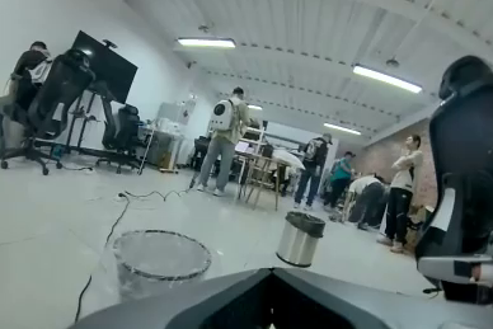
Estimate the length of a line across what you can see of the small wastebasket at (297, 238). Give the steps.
Physical span ≈ 22.4 cm
Edge pixels: (282, 234), (316, 244)
Apparent span = sqrt((316 - 282)^2 + (244 - 234)^2) = 35 px
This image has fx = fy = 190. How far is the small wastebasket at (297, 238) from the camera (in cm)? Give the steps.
Depth = focal length * physical span / apparent span = 190 * 22.4 / 35 = 121.6 cm
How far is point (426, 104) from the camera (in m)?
3.37
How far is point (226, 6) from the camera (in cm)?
241.8
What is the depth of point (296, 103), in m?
5.59
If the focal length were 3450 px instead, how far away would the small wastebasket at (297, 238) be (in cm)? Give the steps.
Depth = focal length * physical span / apparent span = 3450 * 22.4 / 35 = 2208.0 cm
